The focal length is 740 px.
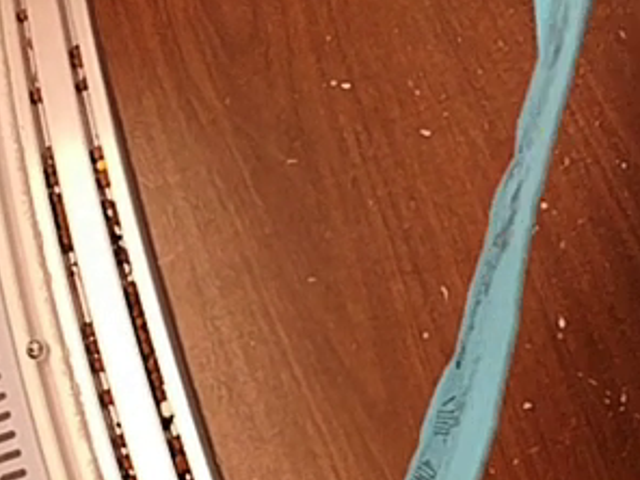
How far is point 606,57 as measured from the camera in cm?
38.3

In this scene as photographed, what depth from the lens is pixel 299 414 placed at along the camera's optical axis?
0.355 metres

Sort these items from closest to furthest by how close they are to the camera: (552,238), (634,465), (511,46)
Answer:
(634,465), (552,238), (511,46)

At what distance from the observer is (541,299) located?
355mm

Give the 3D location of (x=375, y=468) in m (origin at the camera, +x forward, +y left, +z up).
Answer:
(0.344, -0.027, -0.110)

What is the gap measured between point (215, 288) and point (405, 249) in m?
0.099

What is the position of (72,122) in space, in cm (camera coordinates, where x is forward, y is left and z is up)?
(40.9, 14.3, 7.0)

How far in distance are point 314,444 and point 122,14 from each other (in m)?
0.276

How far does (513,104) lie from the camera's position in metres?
0.382

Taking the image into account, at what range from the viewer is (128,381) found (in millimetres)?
368

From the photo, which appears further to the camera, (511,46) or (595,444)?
(511,46)

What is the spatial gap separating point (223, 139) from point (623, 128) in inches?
8.51

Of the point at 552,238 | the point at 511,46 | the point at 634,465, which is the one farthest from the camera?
the point at 511,46

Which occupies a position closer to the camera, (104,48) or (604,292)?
(604,292)

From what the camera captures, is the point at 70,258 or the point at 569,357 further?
the point at 70,258

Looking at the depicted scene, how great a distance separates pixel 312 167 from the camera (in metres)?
0.385

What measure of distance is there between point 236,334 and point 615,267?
0.644ft

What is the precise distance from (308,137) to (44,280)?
162 millimetres

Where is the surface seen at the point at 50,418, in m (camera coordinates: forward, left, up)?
(0.365, 0.144, -0.092)

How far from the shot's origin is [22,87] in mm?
418

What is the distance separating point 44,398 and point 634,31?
38.6 cm

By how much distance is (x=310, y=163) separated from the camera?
15.19 inches

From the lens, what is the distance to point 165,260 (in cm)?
38.2
